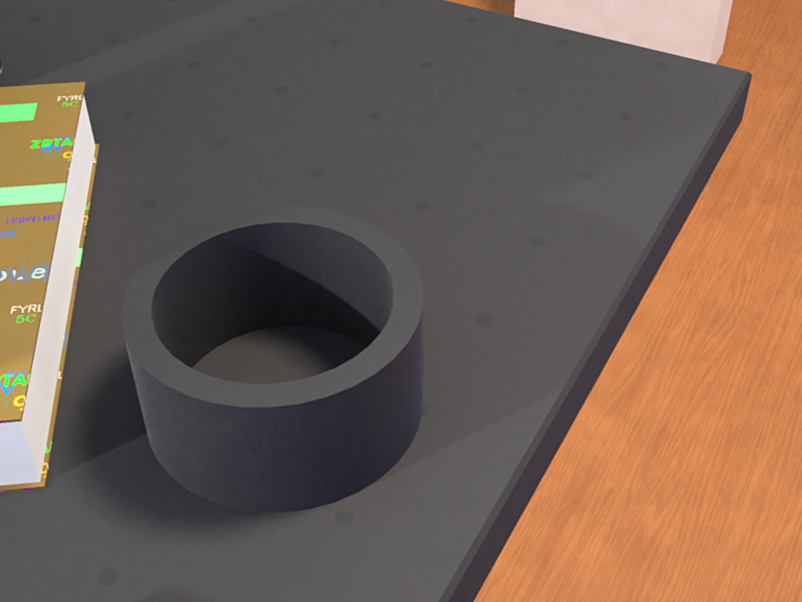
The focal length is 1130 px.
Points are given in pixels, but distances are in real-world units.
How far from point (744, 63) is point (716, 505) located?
1.027 m

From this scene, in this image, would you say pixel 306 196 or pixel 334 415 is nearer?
pixel 334 415

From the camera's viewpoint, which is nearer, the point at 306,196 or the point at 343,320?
the point at 343,320

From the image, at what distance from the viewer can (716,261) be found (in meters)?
1.635

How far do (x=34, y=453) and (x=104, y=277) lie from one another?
9.9 centimetres

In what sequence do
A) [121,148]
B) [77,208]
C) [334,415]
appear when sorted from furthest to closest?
[121,148], [77,208], [334,415]

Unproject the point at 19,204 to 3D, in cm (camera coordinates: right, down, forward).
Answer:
(-14.1, -3.6, 41.9)

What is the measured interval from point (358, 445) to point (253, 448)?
33 millimetres

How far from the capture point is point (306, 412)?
32.4cm

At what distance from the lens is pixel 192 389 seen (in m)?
0.326

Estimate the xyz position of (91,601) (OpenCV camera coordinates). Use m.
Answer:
(-0.090, 0.087, 0.329)

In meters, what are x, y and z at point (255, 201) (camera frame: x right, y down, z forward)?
(-0.061, -0.042, 0.473)

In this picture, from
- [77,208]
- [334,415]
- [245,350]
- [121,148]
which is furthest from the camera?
[121,148]

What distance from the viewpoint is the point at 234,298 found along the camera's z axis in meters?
0.400

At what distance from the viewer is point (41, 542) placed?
1.132 feet

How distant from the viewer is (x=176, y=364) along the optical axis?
1.094ft

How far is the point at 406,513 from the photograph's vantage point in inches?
13.83

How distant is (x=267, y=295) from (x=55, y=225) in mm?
81

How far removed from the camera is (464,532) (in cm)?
34.6

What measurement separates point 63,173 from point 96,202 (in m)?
0.041

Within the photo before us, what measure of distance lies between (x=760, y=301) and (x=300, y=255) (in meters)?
1.292

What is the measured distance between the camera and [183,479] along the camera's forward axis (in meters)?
0.357

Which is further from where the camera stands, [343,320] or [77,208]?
[77,208]
